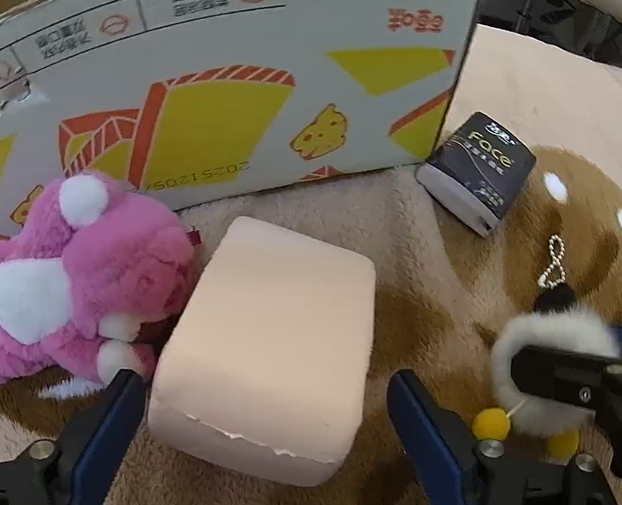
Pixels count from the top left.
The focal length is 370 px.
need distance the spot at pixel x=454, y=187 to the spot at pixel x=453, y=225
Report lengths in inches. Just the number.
0.8

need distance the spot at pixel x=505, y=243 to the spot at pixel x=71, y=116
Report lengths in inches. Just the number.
7.7

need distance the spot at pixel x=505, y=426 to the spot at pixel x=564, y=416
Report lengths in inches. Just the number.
1.0

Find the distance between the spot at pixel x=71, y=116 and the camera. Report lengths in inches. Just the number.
3.8

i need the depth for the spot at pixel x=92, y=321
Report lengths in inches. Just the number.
4.0

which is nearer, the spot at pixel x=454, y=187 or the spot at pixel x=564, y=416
spot at pixel x=564, y=416

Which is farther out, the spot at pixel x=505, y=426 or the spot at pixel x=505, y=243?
spot at pixel x=505, y=243

